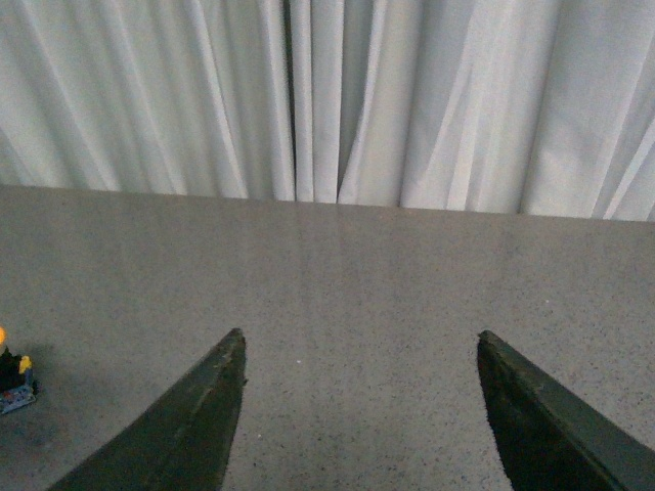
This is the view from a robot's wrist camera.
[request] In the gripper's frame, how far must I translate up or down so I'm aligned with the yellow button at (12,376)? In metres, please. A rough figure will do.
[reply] Shift 0.20 m down.
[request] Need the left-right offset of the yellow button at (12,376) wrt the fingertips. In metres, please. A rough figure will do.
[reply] About 0.28 m left, I think.
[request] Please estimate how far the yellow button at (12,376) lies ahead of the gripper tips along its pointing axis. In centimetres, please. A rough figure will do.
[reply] Around 17 cm to go.
